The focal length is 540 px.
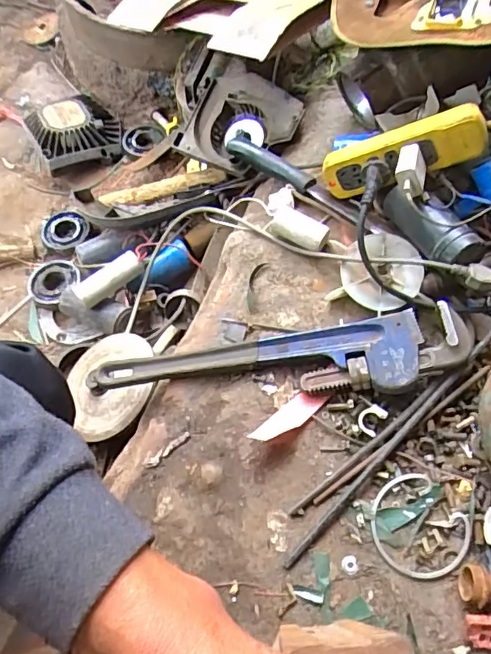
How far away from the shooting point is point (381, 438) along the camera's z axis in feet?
1.858

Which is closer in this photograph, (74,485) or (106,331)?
(74,485)

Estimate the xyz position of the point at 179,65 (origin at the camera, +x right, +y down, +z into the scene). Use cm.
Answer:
(-11.0, -44.2, 89.5)

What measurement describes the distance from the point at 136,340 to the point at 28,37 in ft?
3.058

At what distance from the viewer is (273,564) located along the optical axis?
1.746 ft

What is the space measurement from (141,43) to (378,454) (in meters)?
0.772

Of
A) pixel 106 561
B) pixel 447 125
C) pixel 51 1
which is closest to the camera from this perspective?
pixel 106 561

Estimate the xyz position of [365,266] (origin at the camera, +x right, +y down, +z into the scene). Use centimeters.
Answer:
(14.2, -7.2, 62.7)

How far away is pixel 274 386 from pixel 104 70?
735 mm

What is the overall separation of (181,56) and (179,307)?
43.5cm

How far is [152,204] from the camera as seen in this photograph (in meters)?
0.898

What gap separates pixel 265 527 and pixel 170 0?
2.614 feet

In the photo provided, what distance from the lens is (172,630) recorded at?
0.720ft

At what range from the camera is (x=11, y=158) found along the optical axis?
1.034 m

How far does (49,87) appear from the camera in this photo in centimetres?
111.7

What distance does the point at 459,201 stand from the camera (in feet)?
1.971

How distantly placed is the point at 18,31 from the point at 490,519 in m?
1.416

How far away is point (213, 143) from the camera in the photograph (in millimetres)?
873

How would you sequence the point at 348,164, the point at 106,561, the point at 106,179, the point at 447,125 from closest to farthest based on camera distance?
the point at 106,561 → the point at 447,125 → the point at 348,164 → the point at 106,179

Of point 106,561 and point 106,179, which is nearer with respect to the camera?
point 106,561

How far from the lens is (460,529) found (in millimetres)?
528

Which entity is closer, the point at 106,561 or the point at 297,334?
the point at 106,561

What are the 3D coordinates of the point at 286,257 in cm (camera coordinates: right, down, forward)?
(5.3, -8.9, 67.9)
